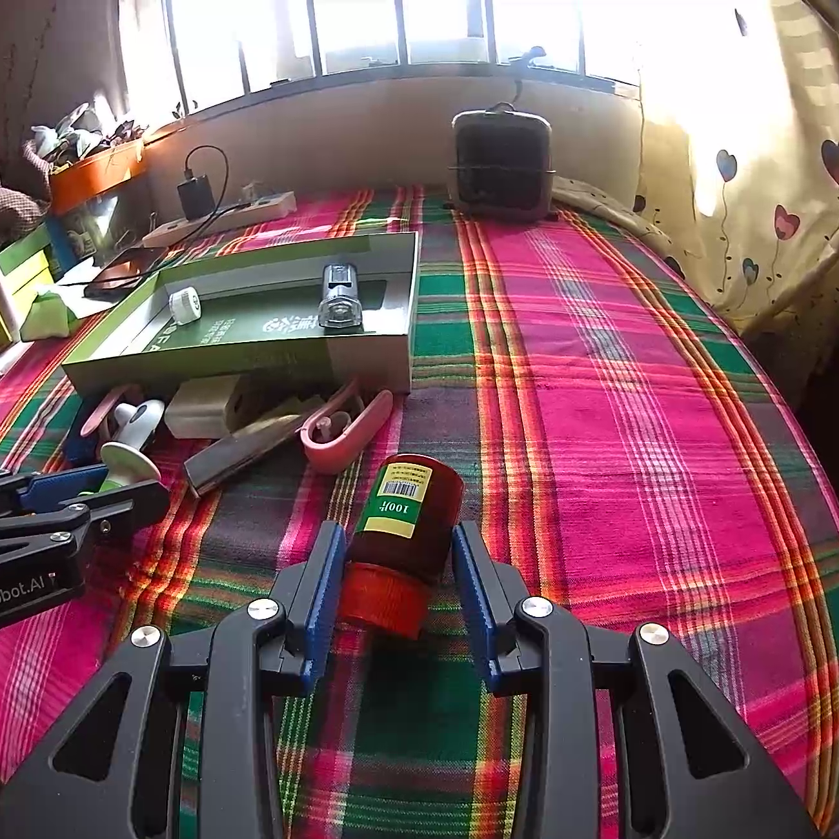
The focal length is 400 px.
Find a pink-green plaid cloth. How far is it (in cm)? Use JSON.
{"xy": [628, 455], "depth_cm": 15.7}
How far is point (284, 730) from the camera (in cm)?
9.5
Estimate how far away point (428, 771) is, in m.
0.084
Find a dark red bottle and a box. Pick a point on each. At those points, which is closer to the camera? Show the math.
Dark red bottle: pixel (398, 548), depth ≈ 10.7 cm
Box: pixel (259, 298), depth ≈ 28.9 cm
Compare the depths: 10.7 < 28.9
Closer: dark red bottle
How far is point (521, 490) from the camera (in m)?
0.150
